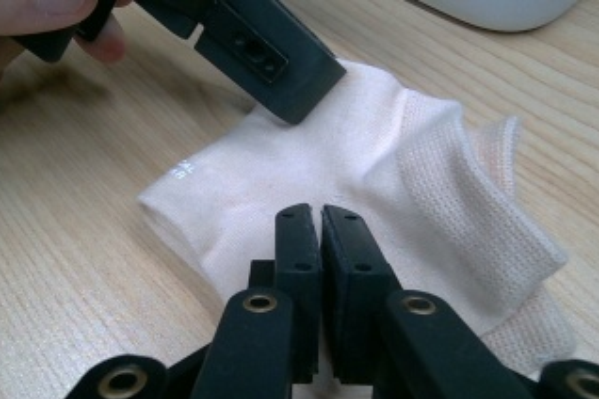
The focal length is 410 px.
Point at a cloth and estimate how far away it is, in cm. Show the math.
Pixel: (383, 157)
Edges: (190, 157), (558, 247)
Size in pixels = √((558 - 190)² + (247 - 157)²) = 379 px
True size ≈ 8.9 cm
Distance from the camera = focal length · true size / size in pixels = 410 · 8.9 / 379 = 9.6 cm
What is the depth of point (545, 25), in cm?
16.6
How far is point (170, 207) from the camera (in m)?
0.10
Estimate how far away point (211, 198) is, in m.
0.10
